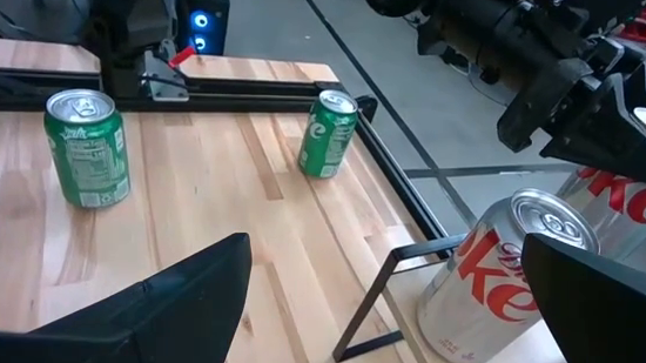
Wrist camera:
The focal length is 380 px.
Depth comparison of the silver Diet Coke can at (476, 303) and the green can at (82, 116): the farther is the green can.
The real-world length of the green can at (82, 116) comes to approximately 4.9 inches.
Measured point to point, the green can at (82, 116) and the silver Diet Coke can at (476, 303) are 14.9 inches apart.
